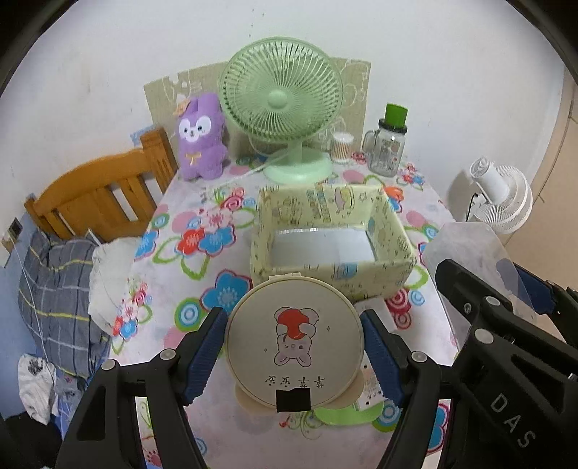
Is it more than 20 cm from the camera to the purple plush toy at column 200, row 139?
yes

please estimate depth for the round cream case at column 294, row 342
around 10.5 cm

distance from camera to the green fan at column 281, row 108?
around 30.7 cm

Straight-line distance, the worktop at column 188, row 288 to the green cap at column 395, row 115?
around 54.4 cm

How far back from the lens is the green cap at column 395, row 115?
around 38.7 cm

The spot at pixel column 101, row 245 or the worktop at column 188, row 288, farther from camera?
the spot at pixel column 101, row 245

